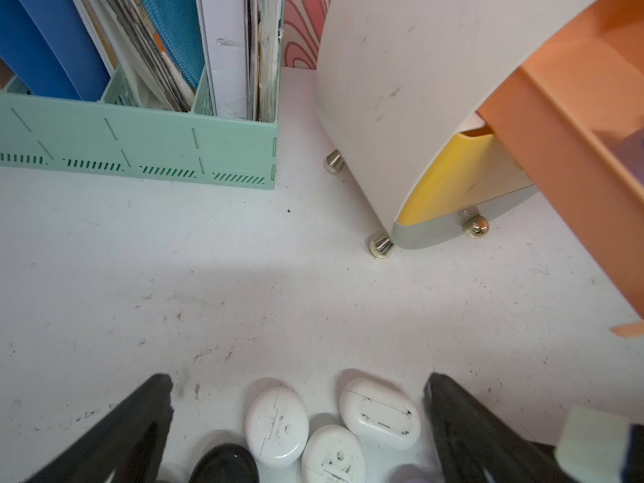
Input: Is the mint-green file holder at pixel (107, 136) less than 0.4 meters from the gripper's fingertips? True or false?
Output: True.
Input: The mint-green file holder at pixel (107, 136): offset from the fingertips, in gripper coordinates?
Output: Left by 0.188 meters, then up by 0.051 meters, then forward by 0.218 meters.
